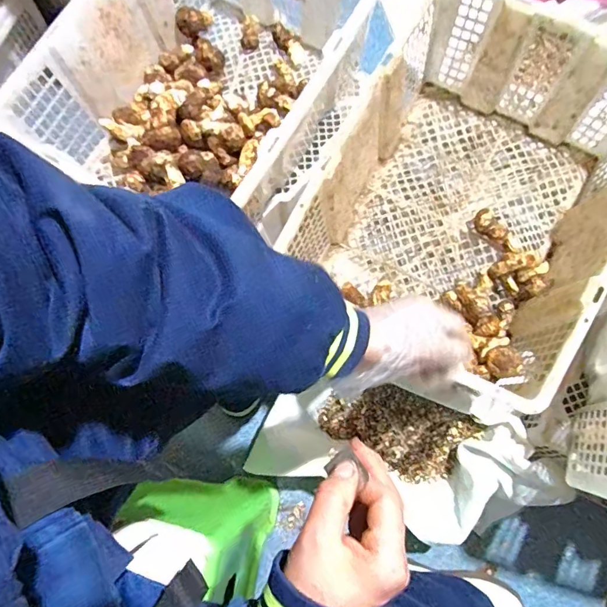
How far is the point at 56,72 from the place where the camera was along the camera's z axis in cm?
65.6

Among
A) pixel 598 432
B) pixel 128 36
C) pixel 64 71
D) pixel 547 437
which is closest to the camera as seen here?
pixel 598 432

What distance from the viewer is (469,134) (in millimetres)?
715

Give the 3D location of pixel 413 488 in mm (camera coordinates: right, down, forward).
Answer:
(177, 300, 687)

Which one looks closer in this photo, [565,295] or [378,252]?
[565,295]

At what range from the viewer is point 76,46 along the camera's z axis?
662 mm

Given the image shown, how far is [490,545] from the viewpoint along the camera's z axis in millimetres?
682

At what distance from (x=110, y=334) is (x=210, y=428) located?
55.4cm

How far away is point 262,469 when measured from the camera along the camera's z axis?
2.280 feet

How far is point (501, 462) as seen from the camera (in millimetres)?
609

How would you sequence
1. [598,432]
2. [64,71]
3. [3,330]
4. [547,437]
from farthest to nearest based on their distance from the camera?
[64,71], [547,437], [598,432], [3,330]

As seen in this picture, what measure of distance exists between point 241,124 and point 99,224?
0.52 metres

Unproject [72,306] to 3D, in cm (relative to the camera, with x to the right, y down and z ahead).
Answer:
(-13.0, 0.3, 25.5)

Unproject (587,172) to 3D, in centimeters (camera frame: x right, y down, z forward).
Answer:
(42.7, -19.4, 67.1)

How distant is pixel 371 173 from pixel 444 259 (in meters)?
0.18

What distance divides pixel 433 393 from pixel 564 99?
1.485 feet

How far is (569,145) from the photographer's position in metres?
0.68

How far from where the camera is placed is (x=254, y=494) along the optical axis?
664 millimetres

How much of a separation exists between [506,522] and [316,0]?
0.88 meters

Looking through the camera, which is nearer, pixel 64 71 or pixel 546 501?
pixel 546 501

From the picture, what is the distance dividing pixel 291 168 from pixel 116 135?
266 mm

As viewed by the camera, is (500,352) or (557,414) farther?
(557,414)

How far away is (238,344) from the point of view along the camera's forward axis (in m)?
0.30
